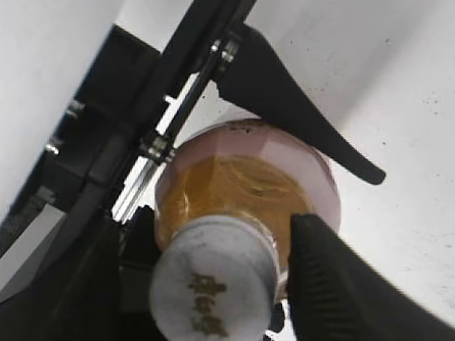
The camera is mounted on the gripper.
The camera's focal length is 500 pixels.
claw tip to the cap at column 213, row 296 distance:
0.4 inches
